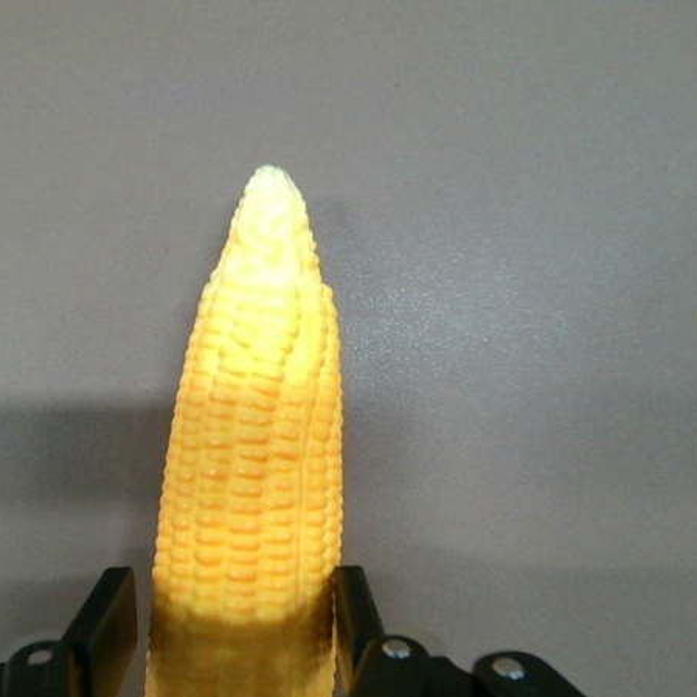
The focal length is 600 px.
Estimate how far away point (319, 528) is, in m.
0.143
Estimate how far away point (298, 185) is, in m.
0.175
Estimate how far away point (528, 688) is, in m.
0.100
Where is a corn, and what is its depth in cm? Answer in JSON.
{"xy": [241, 668], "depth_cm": 13.4}
